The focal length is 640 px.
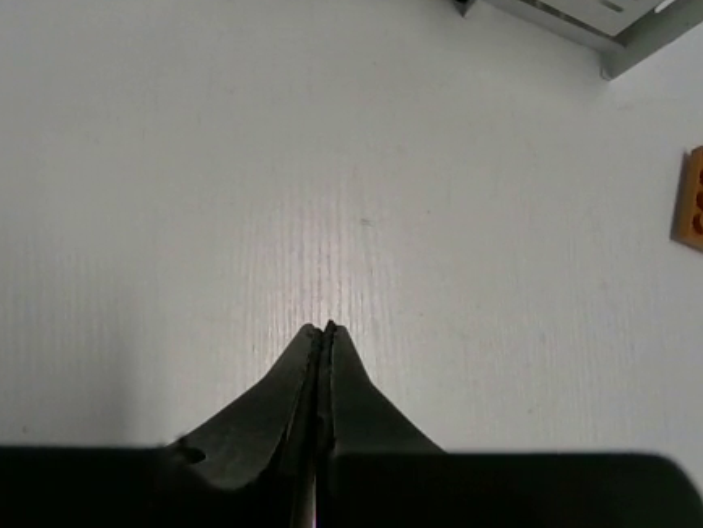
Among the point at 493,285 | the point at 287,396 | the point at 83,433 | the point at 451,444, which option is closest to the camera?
the point at 287,396

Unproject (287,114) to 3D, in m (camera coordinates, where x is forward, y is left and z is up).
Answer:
(0.343, 0.034, 0.081)

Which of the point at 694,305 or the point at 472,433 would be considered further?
the point at 694,305

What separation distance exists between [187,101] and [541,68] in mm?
218

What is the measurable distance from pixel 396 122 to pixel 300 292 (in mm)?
113

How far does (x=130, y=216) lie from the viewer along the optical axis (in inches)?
12.24

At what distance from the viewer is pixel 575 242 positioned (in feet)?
1.249

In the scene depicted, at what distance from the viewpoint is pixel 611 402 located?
0.368m

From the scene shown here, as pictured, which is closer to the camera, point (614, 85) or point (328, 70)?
point (328, 70)

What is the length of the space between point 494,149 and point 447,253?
7.2 centimetres

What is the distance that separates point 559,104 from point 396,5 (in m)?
0.118

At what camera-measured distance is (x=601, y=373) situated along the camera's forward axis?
37.0cm

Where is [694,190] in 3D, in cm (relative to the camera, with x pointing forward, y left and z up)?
(40.0, -21.7, 4.7)

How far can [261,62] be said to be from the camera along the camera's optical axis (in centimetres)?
34.4

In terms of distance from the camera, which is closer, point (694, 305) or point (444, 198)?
point (444, 198)

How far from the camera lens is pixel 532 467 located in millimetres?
34

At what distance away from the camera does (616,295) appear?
382 millimetres

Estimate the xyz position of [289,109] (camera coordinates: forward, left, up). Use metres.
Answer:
(0.344, 0.034, 0.083)

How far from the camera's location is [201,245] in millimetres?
318

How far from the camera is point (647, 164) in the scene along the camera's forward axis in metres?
0.406

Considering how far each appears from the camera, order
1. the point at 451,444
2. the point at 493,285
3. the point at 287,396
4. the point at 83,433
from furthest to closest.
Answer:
the point at 493,285 → the point at 451,444 → the point at 83,433 → the point at 287,396

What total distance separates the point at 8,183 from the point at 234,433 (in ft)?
0.872

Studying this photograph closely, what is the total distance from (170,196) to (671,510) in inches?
12.15
